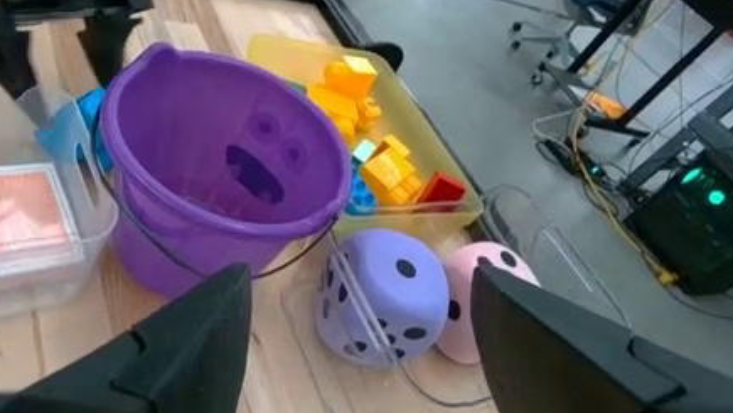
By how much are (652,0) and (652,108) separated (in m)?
0.649

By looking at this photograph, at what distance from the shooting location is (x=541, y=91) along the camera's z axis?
143.81 inches

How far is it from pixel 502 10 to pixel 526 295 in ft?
15.650

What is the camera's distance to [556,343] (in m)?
0.078

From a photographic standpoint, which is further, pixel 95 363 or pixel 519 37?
pixel 519 37

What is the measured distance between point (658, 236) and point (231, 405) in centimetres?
307.2

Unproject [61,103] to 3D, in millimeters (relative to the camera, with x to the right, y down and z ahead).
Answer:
(-229, -77, 388)

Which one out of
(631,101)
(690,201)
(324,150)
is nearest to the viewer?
(324,150)

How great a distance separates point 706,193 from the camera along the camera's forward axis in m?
2.664

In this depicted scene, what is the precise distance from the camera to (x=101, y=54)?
44.6cm

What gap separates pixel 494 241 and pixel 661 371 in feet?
1.581

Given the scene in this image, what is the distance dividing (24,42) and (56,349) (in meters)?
0.212

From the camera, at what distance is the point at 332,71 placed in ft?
2.067

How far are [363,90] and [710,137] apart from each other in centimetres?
263.4

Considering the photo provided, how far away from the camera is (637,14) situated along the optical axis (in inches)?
138.57

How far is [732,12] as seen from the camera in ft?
9.466

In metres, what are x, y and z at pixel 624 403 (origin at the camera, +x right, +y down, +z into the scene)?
(0.029, 0.022, 0.066)

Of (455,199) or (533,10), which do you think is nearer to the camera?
(455,199)

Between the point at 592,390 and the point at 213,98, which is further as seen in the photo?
the point at 213,98

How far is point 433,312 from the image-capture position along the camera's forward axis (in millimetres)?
410

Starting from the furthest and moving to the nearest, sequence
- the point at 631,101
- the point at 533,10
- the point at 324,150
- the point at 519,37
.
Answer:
1. the point at 533,10
2. the point at 519,37
3. the point at 631,101
4. the point at 324,150

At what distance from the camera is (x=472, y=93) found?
10.366 feet

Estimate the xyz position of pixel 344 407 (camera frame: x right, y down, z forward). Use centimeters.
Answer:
(-1.8, 15.0, 41.3)
